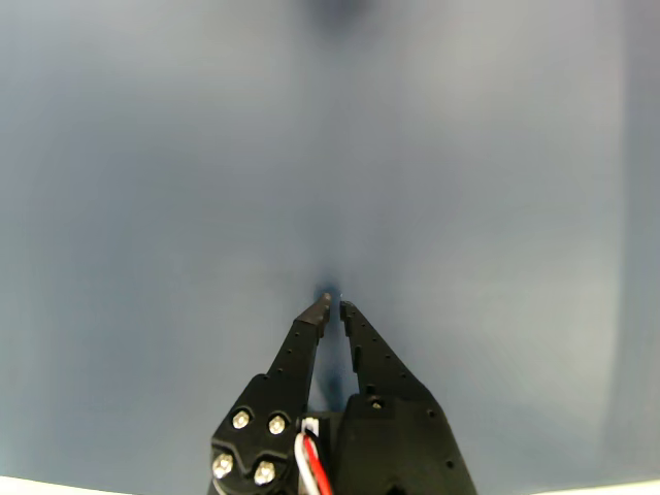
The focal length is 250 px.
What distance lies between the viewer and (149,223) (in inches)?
5.94

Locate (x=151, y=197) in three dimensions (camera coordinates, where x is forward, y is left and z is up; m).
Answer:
(0.150, 0.101, 0.029)

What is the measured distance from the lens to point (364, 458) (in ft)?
0.22

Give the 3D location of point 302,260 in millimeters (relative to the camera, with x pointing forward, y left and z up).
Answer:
(150, 12, -8)

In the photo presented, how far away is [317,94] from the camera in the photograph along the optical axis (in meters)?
0.14

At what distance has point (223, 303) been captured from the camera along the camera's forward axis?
15.3cm

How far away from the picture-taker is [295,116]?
0.14 metres

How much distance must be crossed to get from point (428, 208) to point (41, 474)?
0.31 m

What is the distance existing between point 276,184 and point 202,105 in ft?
0.20

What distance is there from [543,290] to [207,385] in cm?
20.9

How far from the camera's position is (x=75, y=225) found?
0.15 metres

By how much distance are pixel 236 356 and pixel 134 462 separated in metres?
0.10

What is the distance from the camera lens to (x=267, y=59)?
142 millimetres

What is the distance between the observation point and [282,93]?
14.3cm

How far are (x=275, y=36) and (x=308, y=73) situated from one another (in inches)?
1.08

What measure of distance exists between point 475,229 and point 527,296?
50 millimetres

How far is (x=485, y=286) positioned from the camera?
14.8 cm

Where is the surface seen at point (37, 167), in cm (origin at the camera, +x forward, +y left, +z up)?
(15.1, 17.3, 4.9)
